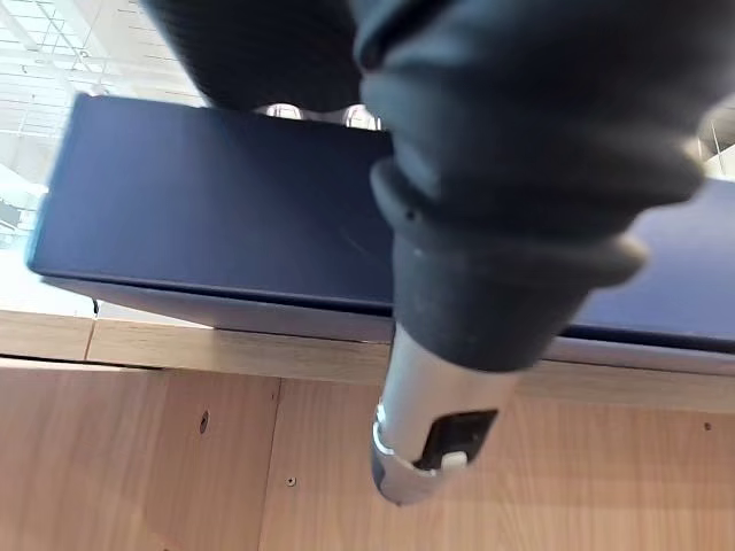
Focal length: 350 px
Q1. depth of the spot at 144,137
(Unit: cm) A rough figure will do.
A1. 7 cm.

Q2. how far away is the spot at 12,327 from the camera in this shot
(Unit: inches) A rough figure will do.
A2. 5 in.

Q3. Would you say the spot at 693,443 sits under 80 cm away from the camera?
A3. Yep.

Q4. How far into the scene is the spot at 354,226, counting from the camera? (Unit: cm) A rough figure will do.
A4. 7 cm.

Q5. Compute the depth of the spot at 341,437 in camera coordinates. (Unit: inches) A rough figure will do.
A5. 14 in.

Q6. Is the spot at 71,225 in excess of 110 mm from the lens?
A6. Nope.

